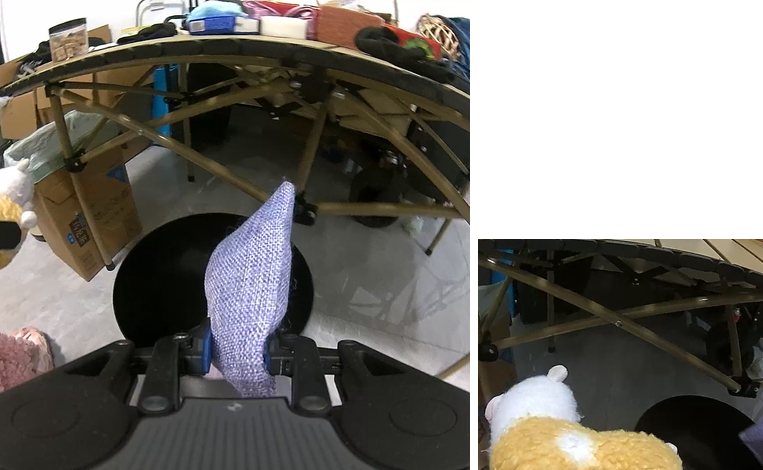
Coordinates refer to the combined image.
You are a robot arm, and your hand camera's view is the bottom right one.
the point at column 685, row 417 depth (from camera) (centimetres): 40.5
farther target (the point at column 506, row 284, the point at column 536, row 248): point at column 506, row 284
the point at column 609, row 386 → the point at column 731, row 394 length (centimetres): 46.1
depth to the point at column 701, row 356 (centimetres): 98.5
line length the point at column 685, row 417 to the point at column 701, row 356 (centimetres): 62.1
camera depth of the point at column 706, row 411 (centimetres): 40.1
